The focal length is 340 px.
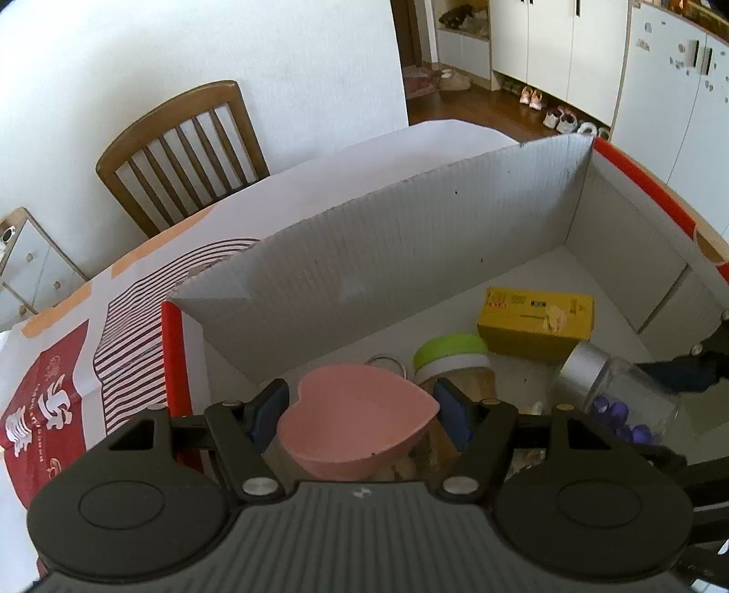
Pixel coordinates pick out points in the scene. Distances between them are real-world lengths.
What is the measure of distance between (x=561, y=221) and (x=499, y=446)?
8.65 inches

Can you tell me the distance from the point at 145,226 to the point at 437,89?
2253mm

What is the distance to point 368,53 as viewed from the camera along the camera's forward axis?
2.849 feet

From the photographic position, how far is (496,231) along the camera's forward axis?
211 mm

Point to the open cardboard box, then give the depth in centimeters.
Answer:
(410,237), 18.8 centimeters

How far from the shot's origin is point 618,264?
19.6 cm

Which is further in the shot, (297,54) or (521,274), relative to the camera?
(297,54)

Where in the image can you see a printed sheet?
(91, 365)

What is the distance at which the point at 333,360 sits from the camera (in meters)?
0.23

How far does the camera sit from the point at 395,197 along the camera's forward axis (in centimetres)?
16.5

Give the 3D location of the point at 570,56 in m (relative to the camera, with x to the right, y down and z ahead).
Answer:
(1.166, -1.373, 1.247)

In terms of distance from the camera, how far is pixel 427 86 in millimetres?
2143

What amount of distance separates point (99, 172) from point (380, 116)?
3.004 feet

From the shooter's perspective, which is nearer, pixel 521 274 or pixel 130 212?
pixel 521 274

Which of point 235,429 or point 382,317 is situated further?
point 382,317

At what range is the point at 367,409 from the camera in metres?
0.14

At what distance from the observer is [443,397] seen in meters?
0.13

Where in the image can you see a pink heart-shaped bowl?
(356, 434)

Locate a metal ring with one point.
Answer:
(387, 363)

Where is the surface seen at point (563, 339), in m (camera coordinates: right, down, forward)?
(0.123, 0.021, 0.180)

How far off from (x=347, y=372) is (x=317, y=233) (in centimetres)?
6.8
